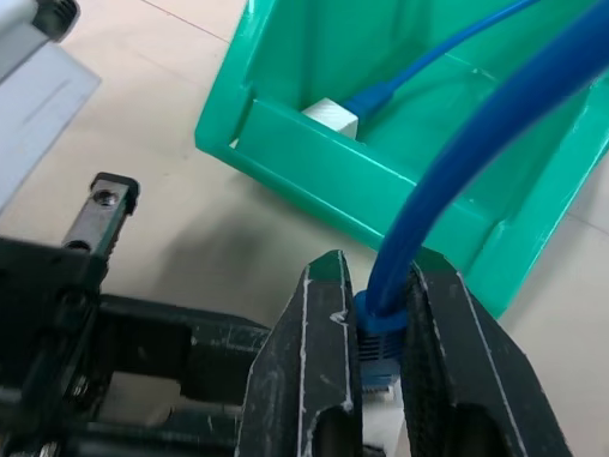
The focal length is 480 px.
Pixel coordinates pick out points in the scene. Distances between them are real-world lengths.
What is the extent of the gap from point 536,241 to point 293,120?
8.2cm

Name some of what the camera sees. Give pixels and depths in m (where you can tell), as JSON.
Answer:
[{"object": "white block", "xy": [332, 114], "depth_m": 0.181}, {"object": "blue cable", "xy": [486, 126]}]

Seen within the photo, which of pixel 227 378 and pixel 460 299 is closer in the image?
pixel 460 299

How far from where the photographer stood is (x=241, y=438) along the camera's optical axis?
0.06m

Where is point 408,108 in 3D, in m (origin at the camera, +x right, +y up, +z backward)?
(0.050, 0.058, -0.223)

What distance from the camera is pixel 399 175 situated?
0.14m

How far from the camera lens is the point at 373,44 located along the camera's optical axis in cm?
22.2

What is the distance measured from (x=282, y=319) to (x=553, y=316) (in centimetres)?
12.6

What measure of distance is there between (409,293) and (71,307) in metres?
0.07

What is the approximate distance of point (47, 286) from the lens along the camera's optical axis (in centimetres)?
10.2

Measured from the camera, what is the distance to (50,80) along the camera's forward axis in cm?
7.1

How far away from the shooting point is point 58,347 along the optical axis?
0.314 ft

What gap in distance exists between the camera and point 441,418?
61mm

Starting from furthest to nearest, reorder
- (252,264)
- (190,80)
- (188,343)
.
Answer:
(190,80) > (252,264) > (188,343)

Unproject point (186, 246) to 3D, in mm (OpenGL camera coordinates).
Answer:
(-41, -6, -168)

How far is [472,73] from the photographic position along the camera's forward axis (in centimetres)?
24.1

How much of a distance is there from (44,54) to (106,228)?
6.3 centimetres

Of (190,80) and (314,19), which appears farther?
(190,80)
